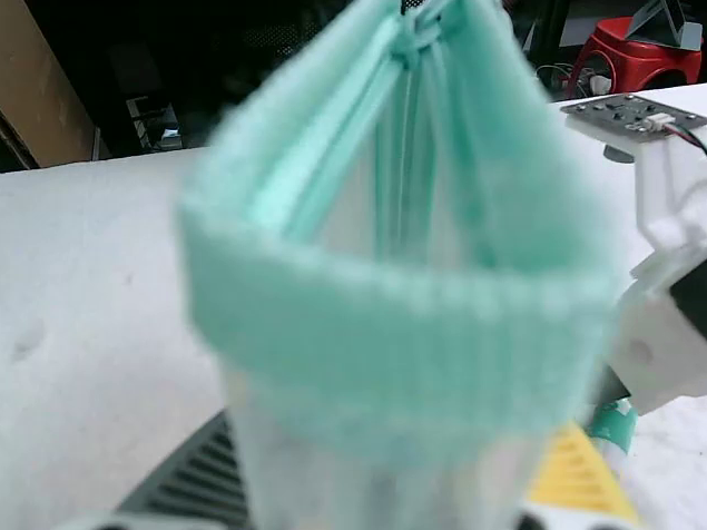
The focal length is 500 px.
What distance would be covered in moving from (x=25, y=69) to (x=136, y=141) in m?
0.59

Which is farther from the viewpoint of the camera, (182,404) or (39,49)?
(39,49)

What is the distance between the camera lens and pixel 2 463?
0.25 m

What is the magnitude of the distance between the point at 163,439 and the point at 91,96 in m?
1.42

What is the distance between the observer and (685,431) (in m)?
0.26

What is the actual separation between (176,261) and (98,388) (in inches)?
4.09

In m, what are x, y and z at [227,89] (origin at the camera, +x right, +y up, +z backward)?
(-0.148, 0.206, -0.593)

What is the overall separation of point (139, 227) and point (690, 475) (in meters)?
0.38

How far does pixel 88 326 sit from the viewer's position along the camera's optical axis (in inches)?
12.25

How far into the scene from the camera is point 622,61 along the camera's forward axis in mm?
1589

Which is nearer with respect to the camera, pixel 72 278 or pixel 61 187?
pixel 72 278

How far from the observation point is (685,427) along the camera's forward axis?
25.6 cm

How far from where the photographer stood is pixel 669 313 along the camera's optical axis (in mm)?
176

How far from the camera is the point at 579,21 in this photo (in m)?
1.94

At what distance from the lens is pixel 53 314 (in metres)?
0.32

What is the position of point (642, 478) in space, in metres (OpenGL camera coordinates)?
(0.137, -0.101, -0.238)

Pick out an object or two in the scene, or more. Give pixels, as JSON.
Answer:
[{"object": "pouch", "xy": [399, 275]}]

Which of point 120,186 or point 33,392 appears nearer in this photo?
point 33,392
